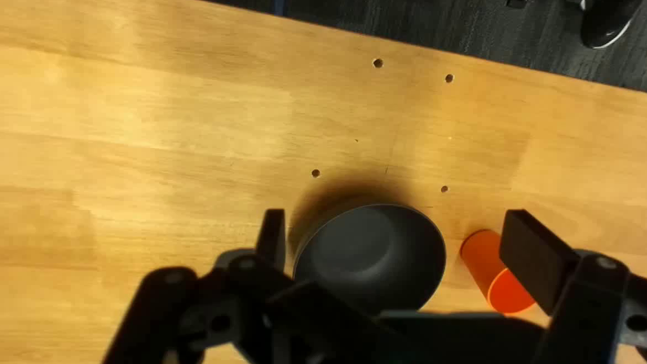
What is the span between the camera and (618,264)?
0.117 metres

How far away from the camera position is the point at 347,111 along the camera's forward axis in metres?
0.424

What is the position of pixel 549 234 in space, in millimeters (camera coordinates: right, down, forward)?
(75, 17, 135)

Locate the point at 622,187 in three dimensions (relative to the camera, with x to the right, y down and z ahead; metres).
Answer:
(0.392, 0.007, 0.536)

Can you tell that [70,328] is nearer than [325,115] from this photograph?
No

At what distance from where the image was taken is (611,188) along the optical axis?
1.750 feet

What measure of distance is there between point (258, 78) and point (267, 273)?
0.315 metres

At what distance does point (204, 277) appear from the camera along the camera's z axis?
116mm

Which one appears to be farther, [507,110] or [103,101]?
[507,110]

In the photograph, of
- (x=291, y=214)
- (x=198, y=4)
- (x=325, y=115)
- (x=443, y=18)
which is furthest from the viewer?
(x=443, y=18)

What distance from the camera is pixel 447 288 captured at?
0.552 meters

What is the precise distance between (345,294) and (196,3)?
36.4 cm

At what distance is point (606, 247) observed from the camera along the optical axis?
577 millimetres

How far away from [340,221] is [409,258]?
104mm

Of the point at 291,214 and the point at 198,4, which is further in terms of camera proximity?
the point at 291,214

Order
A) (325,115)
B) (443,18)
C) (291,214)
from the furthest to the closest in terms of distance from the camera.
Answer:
(443,18) → (291,214) → (325,115)

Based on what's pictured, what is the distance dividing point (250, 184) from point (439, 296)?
30.6cm

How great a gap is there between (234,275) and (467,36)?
4.404ft

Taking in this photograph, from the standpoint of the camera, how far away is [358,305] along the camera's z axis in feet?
1.682

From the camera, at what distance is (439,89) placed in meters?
0.432

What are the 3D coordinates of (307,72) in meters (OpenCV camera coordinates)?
(-0.016, -0.109, 0.401)

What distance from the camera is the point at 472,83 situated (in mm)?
436

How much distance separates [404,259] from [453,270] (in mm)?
85
